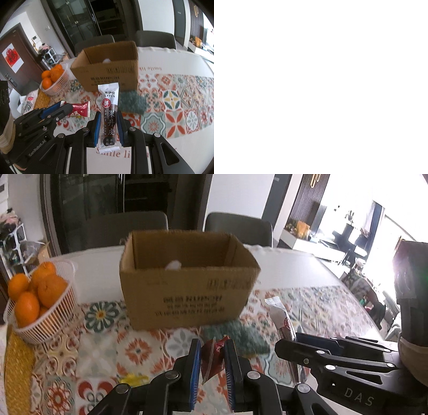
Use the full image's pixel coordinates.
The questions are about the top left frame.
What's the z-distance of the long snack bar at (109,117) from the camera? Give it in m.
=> 0.111 m.
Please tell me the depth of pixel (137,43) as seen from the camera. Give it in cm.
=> 53.2 cm.
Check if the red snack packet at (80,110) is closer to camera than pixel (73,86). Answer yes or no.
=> Yes.
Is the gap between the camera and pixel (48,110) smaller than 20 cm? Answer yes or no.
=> Yes.
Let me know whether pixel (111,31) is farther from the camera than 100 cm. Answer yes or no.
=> Yes.
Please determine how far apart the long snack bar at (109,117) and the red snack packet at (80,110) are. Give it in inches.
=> 2.4 in.
